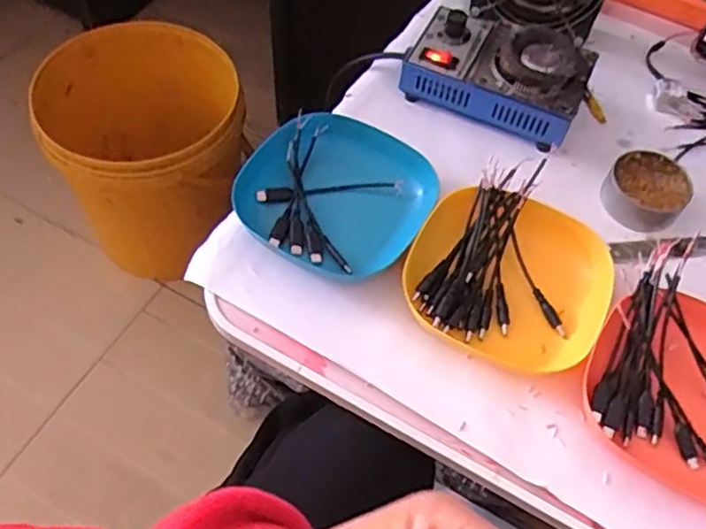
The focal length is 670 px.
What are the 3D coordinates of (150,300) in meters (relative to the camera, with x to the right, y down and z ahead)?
(-0.319, 0.057, 1.066)

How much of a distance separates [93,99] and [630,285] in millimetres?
877

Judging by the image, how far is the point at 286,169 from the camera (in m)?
0.533

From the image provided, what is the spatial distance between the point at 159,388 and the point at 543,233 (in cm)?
67.2

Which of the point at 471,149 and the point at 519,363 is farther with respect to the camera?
the point at 471,149

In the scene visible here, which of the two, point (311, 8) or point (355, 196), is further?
point (311, 8)

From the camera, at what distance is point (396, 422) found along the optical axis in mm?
443

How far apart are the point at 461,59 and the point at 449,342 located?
259 mm

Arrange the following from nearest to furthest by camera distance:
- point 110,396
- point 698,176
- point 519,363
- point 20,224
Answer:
point 519,363 → point 698,176 → point 110,396 → point 20,224

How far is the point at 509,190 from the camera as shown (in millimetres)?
515

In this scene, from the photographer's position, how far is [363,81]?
2.046ft

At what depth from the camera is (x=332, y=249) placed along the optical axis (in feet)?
1.658

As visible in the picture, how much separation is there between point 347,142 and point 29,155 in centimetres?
107.4

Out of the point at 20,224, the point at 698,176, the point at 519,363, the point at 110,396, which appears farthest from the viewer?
the point at 20,224

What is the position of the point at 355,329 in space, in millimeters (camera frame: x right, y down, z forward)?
(2, 46, 478)

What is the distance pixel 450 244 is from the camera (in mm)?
498

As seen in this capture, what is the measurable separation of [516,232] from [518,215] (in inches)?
0.55

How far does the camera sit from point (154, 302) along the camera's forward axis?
1.064 metres

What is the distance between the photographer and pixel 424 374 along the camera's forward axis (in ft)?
1.512

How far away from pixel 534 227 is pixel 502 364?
11.1cm

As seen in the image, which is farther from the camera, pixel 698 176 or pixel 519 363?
pixel 698 176

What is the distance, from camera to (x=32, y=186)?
137.2cm

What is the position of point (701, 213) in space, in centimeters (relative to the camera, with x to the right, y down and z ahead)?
(28.8, -4.2, 55.8)
